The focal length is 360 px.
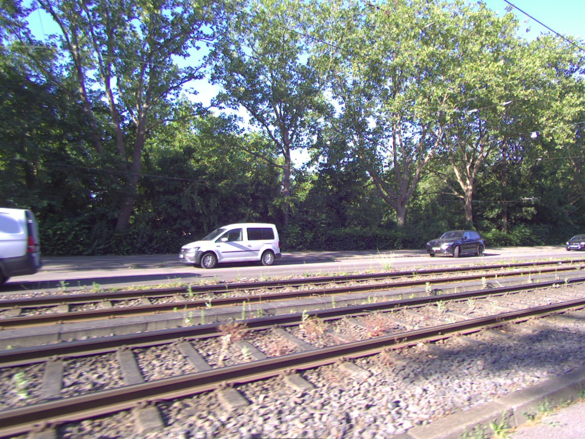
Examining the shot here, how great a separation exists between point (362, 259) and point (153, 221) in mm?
11401

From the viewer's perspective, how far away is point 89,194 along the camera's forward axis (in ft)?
57.1

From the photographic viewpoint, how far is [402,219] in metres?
30.9

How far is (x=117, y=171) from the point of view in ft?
55.5

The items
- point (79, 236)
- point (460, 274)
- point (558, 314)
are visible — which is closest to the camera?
point (558, 314)

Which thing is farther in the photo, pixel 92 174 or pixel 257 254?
pixel 92 174

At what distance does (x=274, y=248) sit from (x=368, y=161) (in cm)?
1490

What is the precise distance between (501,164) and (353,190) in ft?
58.7

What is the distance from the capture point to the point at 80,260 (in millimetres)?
9027

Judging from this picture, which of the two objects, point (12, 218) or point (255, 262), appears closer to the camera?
point (12, 218)

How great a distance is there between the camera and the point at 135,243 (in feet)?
59.4

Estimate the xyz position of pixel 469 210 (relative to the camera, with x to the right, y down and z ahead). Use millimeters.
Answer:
(17698, -861, 36102)

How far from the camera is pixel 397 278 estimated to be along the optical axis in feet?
33.6

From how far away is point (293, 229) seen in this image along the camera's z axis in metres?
23.2

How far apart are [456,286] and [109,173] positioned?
610 inches

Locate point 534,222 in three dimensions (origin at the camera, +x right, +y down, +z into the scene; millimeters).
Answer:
(26240, 371, 39013)

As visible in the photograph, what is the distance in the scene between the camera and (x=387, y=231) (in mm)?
27748

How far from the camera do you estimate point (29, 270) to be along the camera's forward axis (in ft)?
27.8

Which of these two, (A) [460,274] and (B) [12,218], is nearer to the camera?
(B) [12,218]

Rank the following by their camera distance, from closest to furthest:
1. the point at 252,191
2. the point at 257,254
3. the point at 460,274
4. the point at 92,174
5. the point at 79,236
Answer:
the point at 79,236 → the point at 460,274 → the point at 257,254 → the point at 92,174 → the point at 252,191

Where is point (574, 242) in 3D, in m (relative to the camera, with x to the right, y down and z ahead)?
(25.48, 2.03, 32.54)

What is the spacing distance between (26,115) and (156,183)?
620 cm

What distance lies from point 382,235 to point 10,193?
73.7 ft
